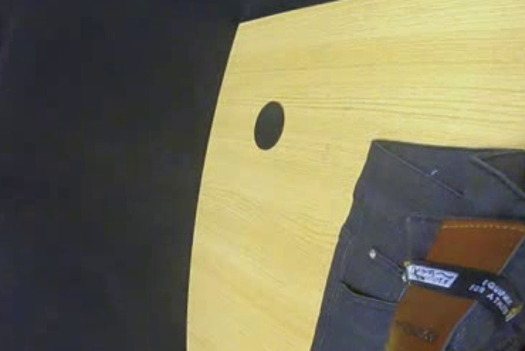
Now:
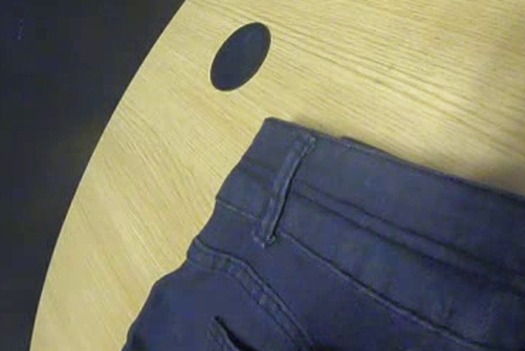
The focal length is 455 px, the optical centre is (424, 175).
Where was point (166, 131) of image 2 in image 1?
[243, 189]
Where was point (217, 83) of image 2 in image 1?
[262, 146]
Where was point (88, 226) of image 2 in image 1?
[211, 271]
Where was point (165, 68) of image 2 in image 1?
[223, 151]
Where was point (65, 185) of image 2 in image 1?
[182, 252]
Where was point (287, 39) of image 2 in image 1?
[296, 105]
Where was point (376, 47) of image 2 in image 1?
[347, 93]
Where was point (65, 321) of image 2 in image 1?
[214, 347]
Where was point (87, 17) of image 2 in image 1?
[154, 133]
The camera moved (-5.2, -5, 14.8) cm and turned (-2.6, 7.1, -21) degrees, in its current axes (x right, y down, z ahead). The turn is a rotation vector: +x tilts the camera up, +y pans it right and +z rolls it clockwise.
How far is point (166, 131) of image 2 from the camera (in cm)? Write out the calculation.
In image 1: (243, 189)
Lens distortion: too large to triangulate
Estimated depth ~ 28.8 cm
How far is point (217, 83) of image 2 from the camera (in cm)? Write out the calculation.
In image 1: (262, 146)
Lens distortion: too large to triangulate
Estimated depth ~ 27.9 cm
